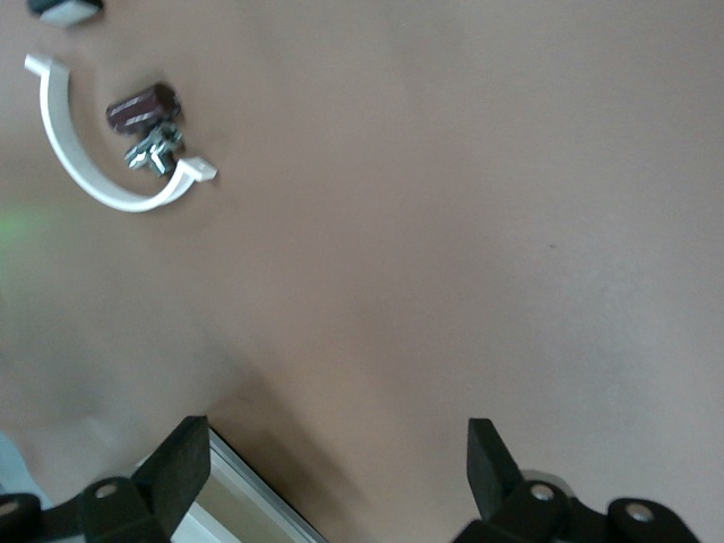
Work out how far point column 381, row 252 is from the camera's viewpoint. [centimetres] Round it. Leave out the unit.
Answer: 40
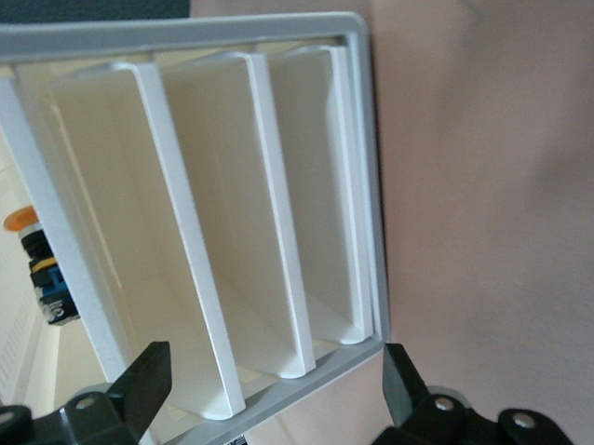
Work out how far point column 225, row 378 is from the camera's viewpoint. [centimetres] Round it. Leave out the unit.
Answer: 26
